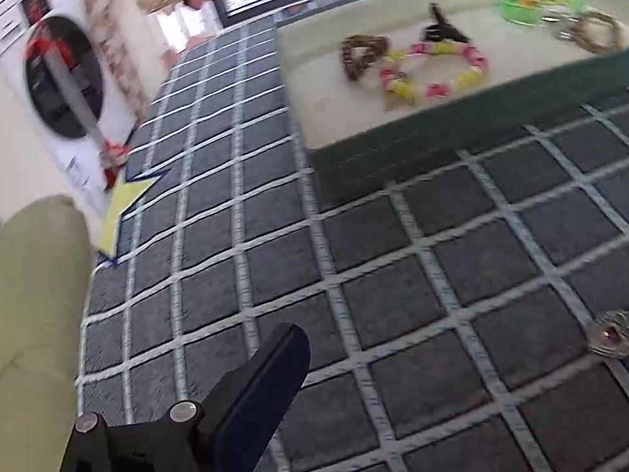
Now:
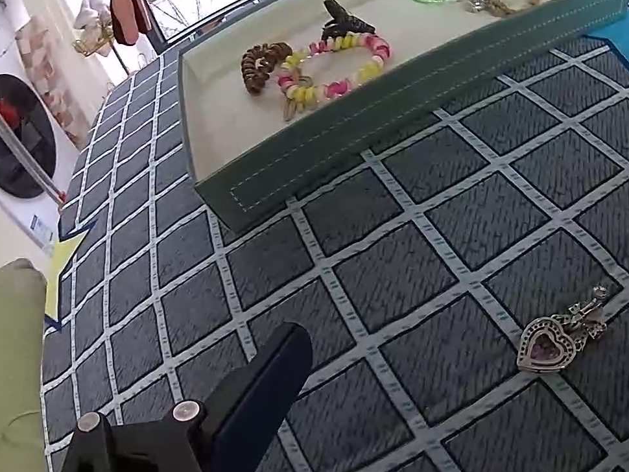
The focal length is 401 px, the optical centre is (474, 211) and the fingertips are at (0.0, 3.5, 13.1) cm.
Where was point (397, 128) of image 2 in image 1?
[492, 134]
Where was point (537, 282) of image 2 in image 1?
[608, 283]
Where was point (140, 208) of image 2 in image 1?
[222, 165]
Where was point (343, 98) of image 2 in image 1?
[447, 101]
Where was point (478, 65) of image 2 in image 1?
[565, 91]
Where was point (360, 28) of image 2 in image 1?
[458, 38]
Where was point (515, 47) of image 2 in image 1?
[598, 81]
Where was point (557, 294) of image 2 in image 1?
[624, 295]
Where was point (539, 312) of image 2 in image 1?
[608, 307]
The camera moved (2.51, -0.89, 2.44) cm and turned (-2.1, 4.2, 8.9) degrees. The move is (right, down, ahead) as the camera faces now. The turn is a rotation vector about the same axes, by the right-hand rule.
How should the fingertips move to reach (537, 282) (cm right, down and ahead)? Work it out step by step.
Match in image 1: (608, 283)
Lens distortion: too large to triangulate
Depth ≈ 13.7 cm
Right of the camera = (x − centre x) × depth ÷ focal length = (537 − 474) × 13.7 ÷ 401 = 2.2 cm
Down from the camera = (y − centre y) × depth ÷ focal length = (282 − 211) × 13.7 ÷ 401 = 2.4 cm
From the fingertips = (right, down, depth) − fingertips = (2.2, 2.4, 13.7) − (0.0, 3.5, 13.1) = (2.2, -1.1, 0.6) cm
Between the fingers? maybe
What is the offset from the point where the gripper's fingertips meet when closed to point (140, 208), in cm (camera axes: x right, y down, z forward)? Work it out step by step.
Match in image 1: (222, 165)
Lens distortion: too large to triangulate
Depth ≈ 18.4 cm
Right of the camera ≈ -20.7 cm
Down from the camera ≈ -0.2 cm
From the fingertips = (right, down, depth) − fingertips = (-20.7, -0.2, 18.4) − (0.0, 3.5, 13.1) = (-20.7, -3.7, 5.3) cm
Between the fingers? no
